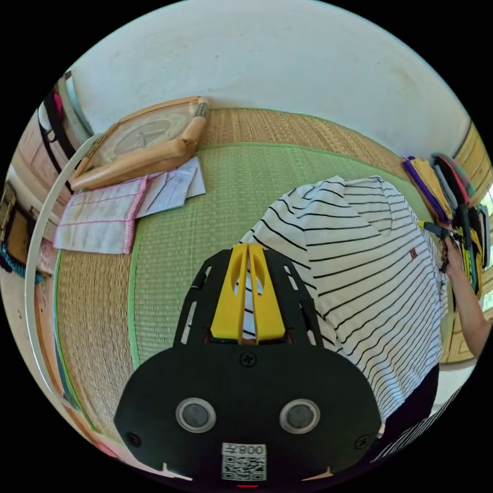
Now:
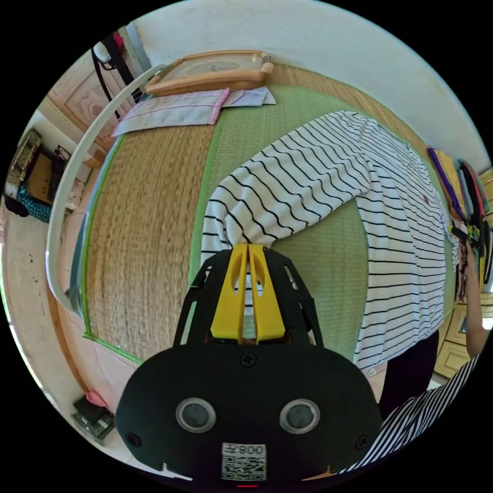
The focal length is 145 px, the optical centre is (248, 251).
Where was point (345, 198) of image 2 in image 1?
hidden
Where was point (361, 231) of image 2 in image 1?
hidden
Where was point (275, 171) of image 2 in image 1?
hidden
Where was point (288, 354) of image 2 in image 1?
on the gripper
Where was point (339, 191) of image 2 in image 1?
hidden
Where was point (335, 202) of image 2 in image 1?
hidden
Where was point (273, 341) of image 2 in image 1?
on the gripper
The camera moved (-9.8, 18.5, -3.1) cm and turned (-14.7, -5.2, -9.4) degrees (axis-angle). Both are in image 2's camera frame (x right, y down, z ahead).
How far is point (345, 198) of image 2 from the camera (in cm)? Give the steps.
Same point in image 1: hidden, so can't triangulate
Depth by eye: about 20.2 cm
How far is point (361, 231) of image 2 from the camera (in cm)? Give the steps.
Same point in image 1: hidden, so can't triangulate
Depth by eye: about 21.1 cm
